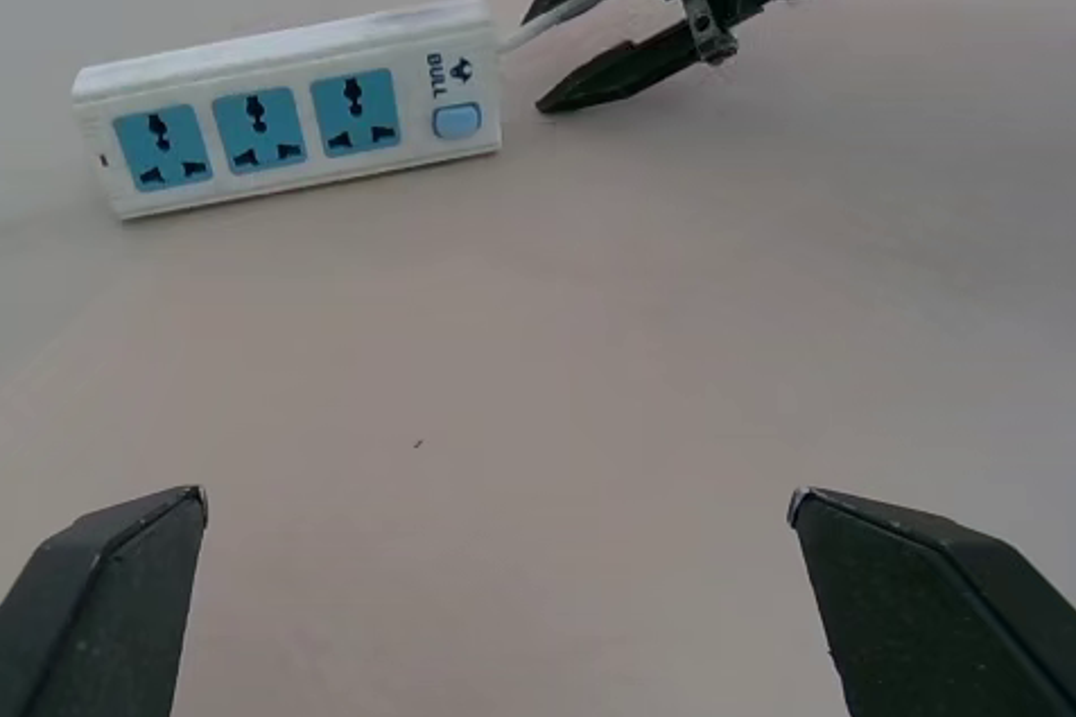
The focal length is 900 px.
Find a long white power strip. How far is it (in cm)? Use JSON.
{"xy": [369, 96], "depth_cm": 35.9}
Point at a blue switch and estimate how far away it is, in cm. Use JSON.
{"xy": [453, 121], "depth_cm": 37.0}
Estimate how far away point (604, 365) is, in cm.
30.1
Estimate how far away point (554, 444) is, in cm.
28.3
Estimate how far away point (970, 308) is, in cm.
29.9
